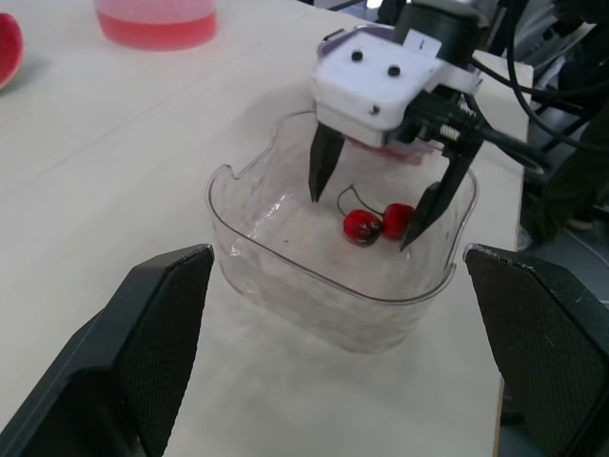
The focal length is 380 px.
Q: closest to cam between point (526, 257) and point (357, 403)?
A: Point (526, 257) is closest.
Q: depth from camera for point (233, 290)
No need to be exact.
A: I'd estimate 25 cm.
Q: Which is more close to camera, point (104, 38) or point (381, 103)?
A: Point (381, 103) is the nearer one.
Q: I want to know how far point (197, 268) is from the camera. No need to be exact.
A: It's 9 cm away.
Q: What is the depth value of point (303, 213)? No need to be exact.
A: Approximately 31 cm.
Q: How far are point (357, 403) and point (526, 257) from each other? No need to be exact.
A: Best guess: 16 cm.
